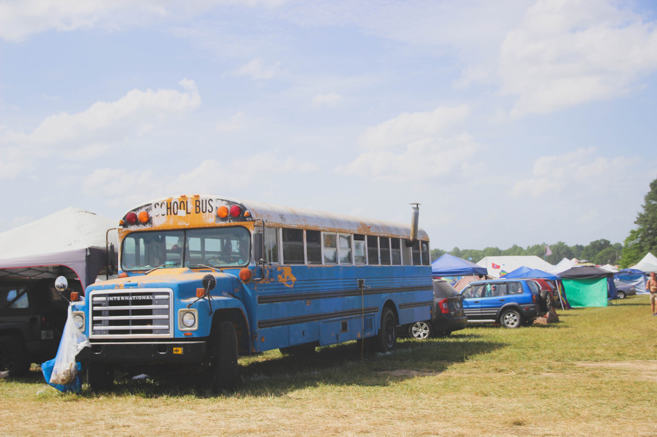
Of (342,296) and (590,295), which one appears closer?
(342,296)

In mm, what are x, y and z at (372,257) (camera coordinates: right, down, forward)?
(912, 806, 13898)

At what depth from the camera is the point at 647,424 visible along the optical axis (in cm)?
702

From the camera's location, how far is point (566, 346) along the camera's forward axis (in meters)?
14.9

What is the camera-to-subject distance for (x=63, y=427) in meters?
7.21

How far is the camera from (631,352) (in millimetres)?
13891

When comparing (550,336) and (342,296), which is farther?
(550,336)

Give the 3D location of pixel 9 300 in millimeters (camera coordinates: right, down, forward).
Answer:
(-5496, 1420, 11531)

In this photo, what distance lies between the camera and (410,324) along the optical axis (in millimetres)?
15914

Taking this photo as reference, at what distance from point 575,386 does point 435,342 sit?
7.12m

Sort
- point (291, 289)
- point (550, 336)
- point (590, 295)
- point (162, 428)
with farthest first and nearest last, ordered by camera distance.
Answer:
point (590, 295)
point (550, 336)
point (291, 289)
point (162, 428)

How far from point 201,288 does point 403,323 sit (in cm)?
723

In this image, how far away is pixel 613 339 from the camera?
16.5 meters

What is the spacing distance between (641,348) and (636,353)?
0.90m

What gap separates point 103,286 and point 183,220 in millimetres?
1593

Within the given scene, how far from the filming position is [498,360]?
12734 millimetres

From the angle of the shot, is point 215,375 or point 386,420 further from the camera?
point 215,375

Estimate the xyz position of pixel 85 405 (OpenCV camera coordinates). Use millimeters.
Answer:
(-3105, 2399, 8562)

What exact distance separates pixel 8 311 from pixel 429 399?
24.1ft

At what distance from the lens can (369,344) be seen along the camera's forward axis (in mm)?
14094

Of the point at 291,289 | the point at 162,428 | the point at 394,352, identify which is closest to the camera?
the point at 162,428

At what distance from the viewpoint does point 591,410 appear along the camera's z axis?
308 inches

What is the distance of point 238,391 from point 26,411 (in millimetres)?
2672
